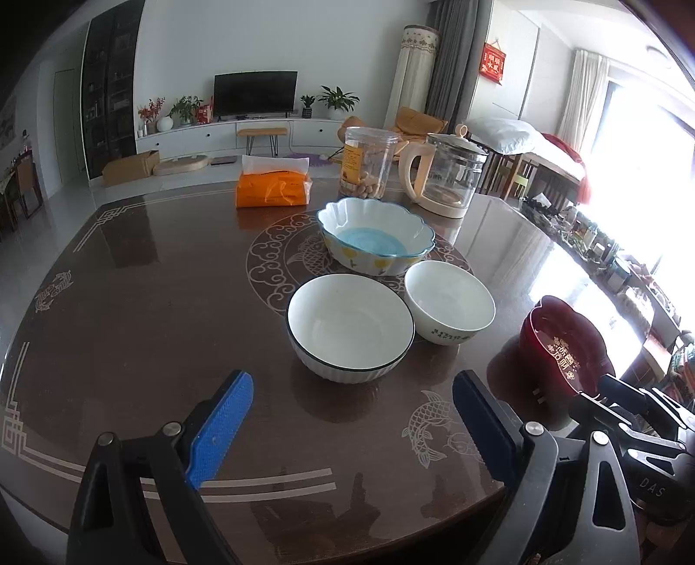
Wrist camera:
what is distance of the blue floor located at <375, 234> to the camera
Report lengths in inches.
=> 17.2 in
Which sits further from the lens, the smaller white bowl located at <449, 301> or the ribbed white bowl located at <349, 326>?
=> The smaller white bowl
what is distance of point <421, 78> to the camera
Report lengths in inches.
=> 77.4 in
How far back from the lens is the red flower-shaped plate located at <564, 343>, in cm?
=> 30.0 cm
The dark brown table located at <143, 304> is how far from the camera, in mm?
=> 268 mm
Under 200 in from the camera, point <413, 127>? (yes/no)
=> Yes
